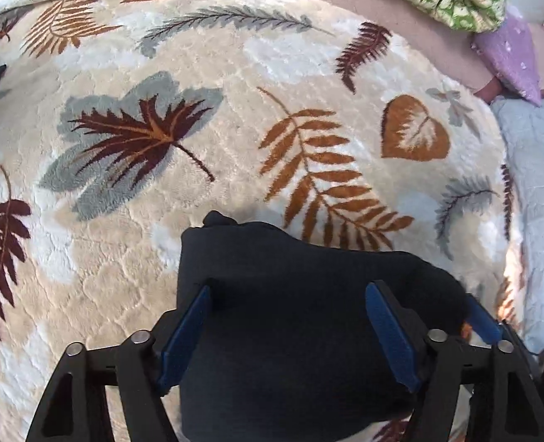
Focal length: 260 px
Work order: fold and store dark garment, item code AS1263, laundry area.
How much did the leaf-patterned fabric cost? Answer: The photo doesn't show what it cost, so I can't tell.
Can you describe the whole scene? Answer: A dark piece of cloth lies on a cream fabric printed with brown, rust and grey leaves. Black gripper fingers with blue parts reach in from the bottom and right edges. Other fabrics, including something purple, can be seen in the upper right corner.
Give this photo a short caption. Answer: Dark garment on leaf-print bedding
Camera distance of the leaf-print blanket at (x=211, y=58)? Answer: 0.176 metres
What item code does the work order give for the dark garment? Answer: AS1263
How far off is point (x=481, y=171) from whoever took this picture? Answer: 0.272 metres
Point (x=271, y=68) or the dark pants at (x=286, y=340), which one's closer? Answer: The dark pants at (x=286, y=340)
Which one is farther, camera-wise: point (x=179, y=285) or point (x=277, y=409)? Answer: Point (x=179, y=285)
